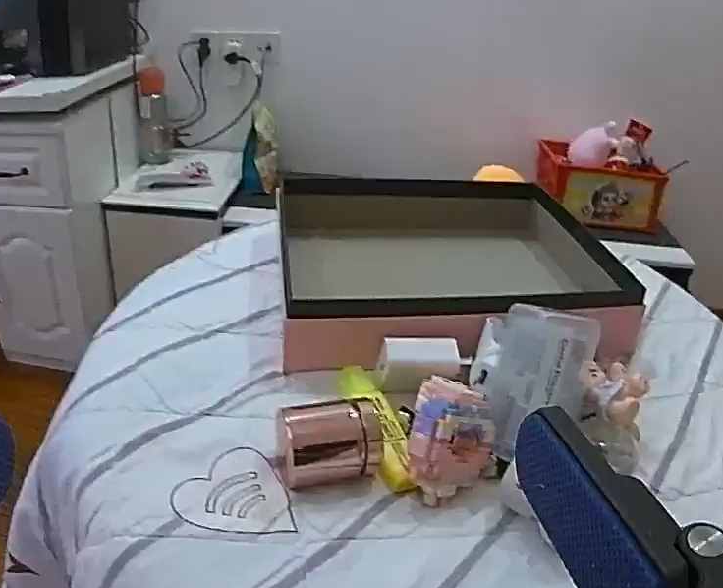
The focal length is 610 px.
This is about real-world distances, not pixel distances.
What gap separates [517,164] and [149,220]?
1.004 m

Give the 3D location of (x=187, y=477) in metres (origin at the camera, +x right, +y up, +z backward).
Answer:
(-0.095, -0.105, -0.320)

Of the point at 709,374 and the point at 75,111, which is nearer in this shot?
the point at 709,374

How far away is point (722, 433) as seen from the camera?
37.9cm

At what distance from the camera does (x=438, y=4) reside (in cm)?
144.6

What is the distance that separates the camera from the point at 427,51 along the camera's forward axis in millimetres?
1509

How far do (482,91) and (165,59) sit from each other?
0.882m

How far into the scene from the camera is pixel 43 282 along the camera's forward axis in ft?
4.239

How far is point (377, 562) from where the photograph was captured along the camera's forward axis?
285 millimetres

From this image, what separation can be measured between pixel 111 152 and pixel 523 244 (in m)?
1.108

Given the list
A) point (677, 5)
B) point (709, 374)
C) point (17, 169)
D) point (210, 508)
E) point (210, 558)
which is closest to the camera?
point (210, 558)

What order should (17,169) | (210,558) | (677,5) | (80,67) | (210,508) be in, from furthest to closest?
1. (677,5)
2. (80,67)
3. (17,169)
4. (210,508)
5. (210,558)

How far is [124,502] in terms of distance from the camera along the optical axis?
0.298 m

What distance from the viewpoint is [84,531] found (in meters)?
0.289

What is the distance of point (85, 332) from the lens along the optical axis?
136.5 cm

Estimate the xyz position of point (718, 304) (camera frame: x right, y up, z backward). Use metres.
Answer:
(1.241, -0.063, -1.829)

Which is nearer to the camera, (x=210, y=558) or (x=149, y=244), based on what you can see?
(x=210, y=558)

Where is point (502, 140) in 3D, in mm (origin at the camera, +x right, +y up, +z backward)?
(401, 416, -1617)

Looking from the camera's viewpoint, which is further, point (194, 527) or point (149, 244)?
point (149, 244)

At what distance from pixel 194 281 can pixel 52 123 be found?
83.5 centimetres

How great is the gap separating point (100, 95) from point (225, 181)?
0.378 metres

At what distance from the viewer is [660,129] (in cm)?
157.5

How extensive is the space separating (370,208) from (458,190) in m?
0.095
